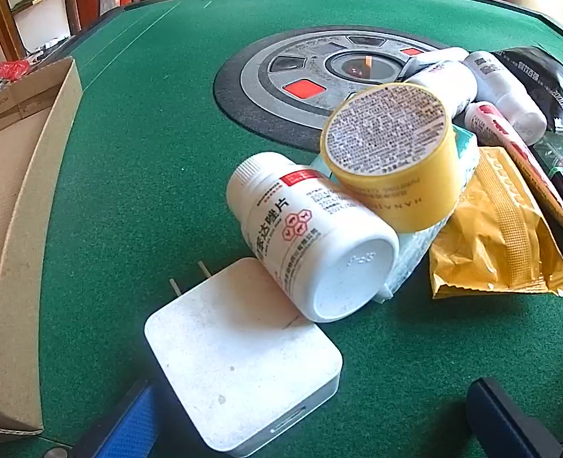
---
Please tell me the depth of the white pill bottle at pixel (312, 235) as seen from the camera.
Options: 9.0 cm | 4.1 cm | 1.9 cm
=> 9.0 cm
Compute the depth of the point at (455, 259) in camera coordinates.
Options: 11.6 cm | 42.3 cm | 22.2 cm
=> 11.6 cm
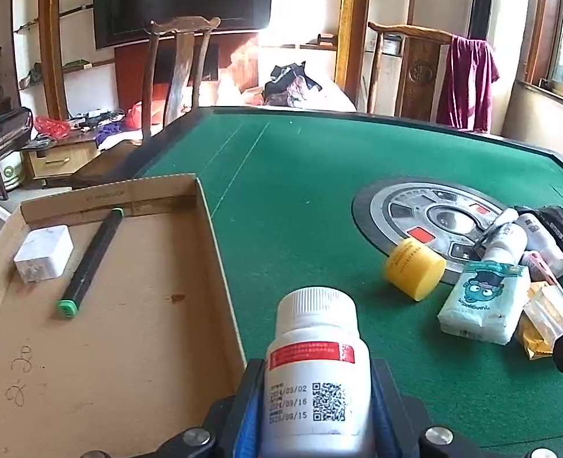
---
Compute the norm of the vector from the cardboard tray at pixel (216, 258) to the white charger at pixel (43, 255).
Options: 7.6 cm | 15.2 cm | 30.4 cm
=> 15.2 cm
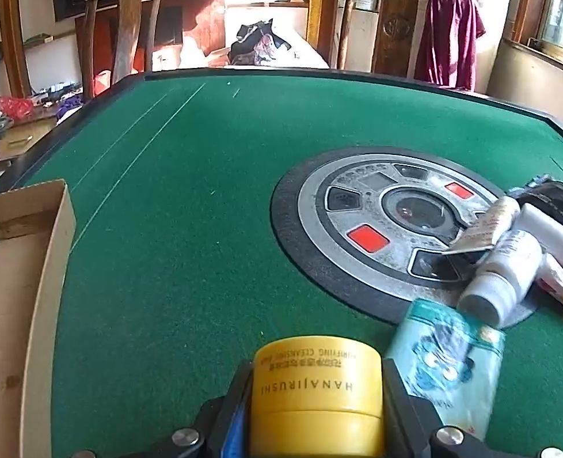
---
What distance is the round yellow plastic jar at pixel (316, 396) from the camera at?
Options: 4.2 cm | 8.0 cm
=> 8.0 cm
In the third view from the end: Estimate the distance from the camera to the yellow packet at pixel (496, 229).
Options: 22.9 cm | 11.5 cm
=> 11.5 cm
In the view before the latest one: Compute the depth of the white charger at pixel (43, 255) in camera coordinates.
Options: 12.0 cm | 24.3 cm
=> 24.3 cm
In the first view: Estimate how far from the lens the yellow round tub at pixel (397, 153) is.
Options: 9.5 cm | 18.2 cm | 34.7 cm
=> 9.5 cm
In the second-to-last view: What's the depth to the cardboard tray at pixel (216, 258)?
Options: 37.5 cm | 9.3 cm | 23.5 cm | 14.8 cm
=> 23.5 cm
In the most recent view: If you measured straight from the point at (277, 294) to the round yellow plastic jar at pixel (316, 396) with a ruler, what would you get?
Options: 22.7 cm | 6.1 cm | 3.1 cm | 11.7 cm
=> 11.7 cm
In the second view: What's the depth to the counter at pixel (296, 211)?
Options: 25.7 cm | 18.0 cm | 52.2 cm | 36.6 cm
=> 36.6 cm
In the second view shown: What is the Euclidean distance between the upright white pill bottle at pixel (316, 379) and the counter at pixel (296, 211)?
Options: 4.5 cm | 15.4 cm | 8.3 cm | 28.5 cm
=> 28.5 cm
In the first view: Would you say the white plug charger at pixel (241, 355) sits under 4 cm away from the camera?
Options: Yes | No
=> No
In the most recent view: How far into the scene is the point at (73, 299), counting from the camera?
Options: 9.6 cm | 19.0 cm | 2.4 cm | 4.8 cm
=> 19.0 cm
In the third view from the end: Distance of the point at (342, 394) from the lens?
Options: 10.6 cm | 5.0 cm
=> 10.6 cm
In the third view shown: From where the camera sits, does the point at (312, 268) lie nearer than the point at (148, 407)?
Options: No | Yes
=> No
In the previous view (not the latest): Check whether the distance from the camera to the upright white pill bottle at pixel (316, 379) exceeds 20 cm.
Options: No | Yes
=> No
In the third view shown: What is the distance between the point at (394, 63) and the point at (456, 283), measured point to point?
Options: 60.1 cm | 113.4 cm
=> 113.4 cm
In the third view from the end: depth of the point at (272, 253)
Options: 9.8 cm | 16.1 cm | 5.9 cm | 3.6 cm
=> 9.8 cm
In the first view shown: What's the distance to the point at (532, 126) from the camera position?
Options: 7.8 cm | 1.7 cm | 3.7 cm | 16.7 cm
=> 16.7 cm
